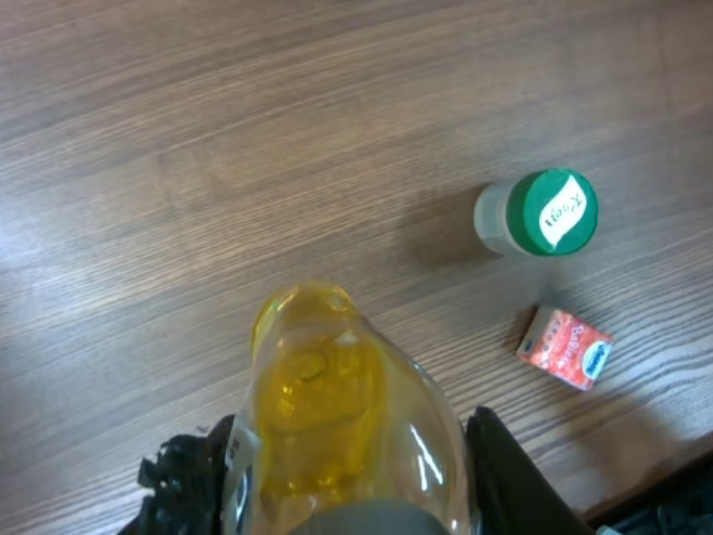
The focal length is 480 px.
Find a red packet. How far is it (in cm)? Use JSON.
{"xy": [566, 348], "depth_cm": 42.4}
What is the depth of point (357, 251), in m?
0.410
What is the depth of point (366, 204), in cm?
40.9
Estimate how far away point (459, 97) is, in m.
0.424
